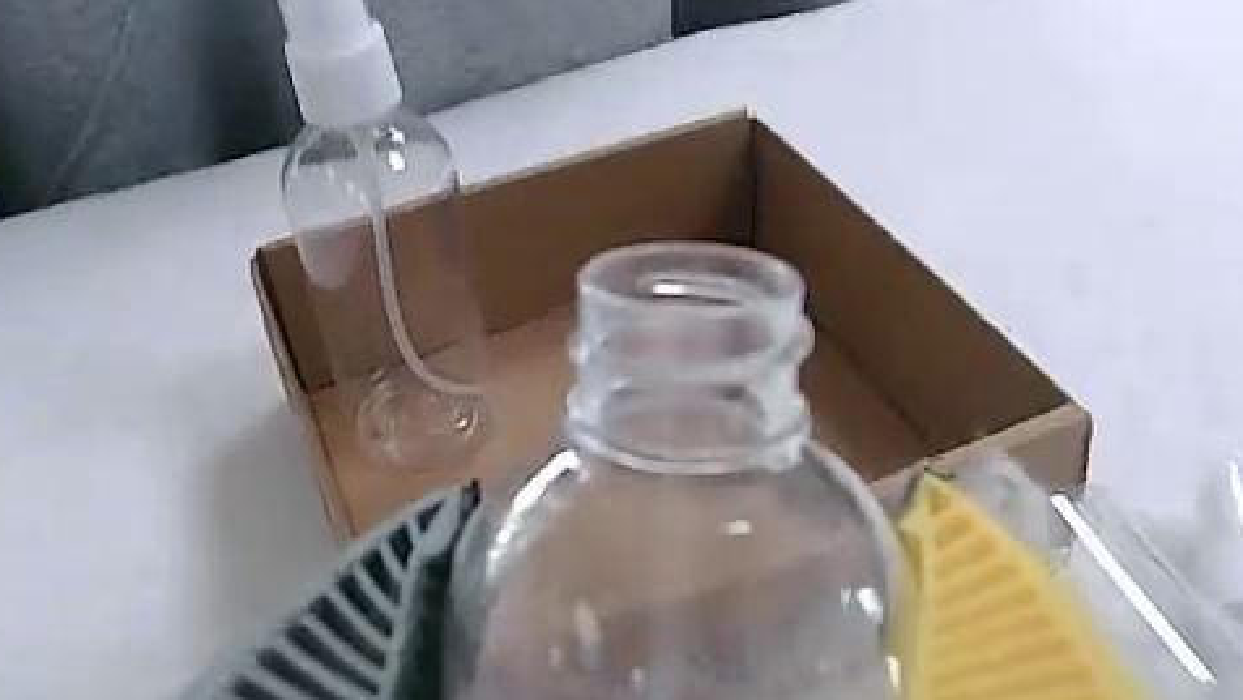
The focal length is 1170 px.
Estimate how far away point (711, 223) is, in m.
0.41
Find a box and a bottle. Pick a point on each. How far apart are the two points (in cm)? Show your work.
Box: pixel (912, 382), depth: about 35.2 cm
Bottle: pixel (372, 191), depth: about 30.8 cm
Difference across the image: about 16.2 cm
Depth difference = 35.2 - 30.8 = 4.4 cm
Distance = sqrt(difference across the image^2 + depth difference^2) = sqrt(16.2^2 + 4.4^2) = 16.8 cm
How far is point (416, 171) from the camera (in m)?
0.31
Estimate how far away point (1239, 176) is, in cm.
43.6
